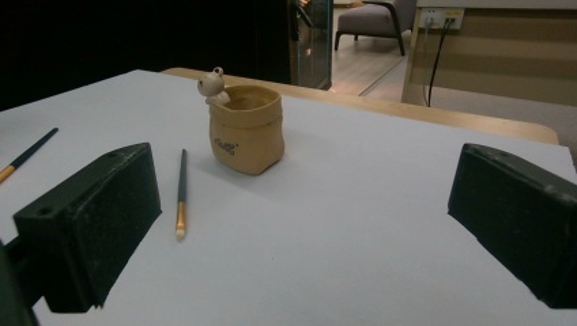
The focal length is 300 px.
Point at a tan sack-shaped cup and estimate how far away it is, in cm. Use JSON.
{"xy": [245, 129], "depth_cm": 28.8}
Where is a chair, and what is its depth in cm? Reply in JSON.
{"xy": [370, 16], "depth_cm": 301.7}
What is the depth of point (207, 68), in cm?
166.7
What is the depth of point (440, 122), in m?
0.437
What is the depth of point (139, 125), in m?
0.444
